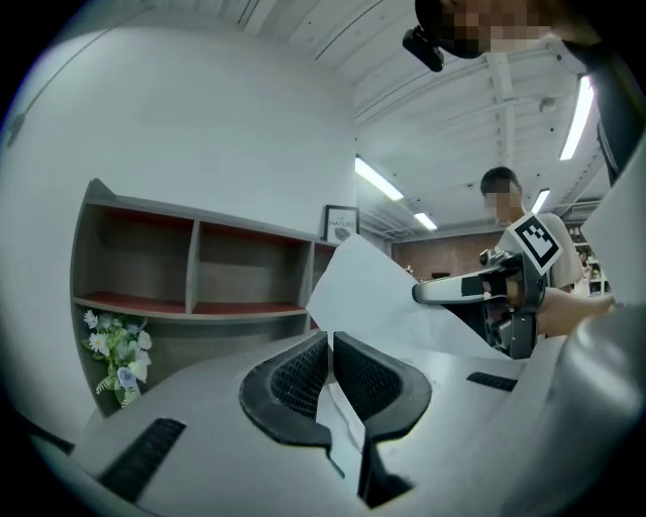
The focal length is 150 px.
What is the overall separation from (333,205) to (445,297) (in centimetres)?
60.6

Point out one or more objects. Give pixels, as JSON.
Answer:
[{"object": "sheet", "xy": [374, 293]}]

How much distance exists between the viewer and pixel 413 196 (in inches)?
113.40

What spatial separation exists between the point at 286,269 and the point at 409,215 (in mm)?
4137

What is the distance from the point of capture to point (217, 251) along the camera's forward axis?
0.396m

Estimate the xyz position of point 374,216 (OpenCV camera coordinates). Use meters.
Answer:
(1.286, -1.095, 3.975)

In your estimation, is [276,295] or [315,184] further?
[315,184]

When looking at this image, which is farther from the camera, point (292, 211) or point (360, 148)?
point (360, 148)

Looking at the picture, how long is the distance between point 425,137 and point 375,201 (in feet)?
5.947

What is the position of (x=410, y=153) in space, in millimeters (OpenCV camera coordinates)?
(1191, -1486, 1800)

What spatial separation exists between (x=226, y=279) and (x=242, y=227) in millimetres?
183

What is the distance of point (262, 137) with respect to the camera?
490 millimetres

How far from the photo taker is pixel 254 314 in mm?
339

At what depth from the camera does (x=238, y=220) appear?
16.94 inches

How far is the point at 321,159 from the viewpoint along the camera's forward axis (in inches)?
26.54

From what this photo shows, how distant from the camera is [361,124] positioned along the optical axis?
1463 millimetres

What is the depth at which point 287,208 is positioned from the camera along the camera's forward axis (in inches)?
21.70

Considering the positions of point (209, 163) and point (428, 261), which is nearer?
point (209, 163)
